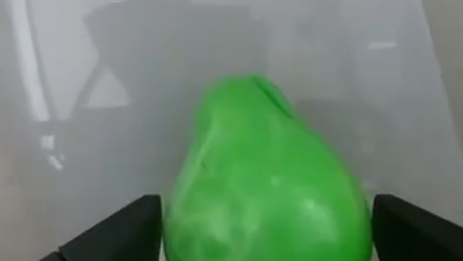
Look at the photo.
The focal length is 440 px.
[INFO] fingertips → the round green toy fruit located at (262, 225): 0.03 metres
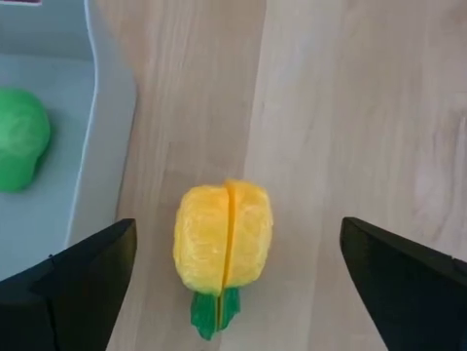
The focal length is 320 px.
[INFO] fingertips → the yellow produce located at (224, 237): 0.03 metres
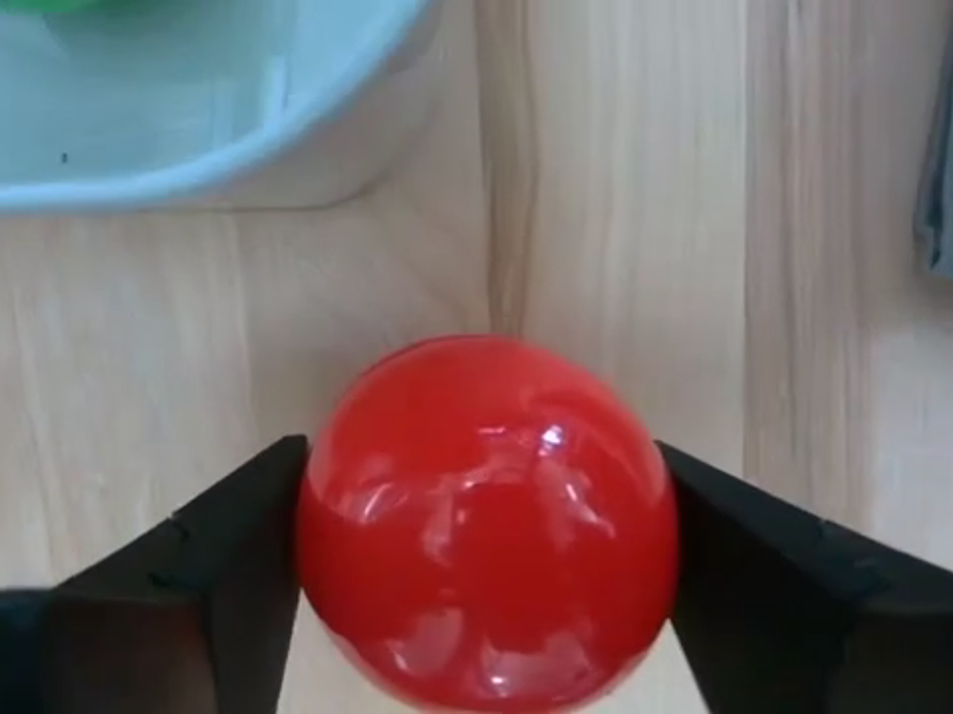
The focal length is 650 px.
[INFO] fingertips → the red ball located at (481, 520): 0.03 metres
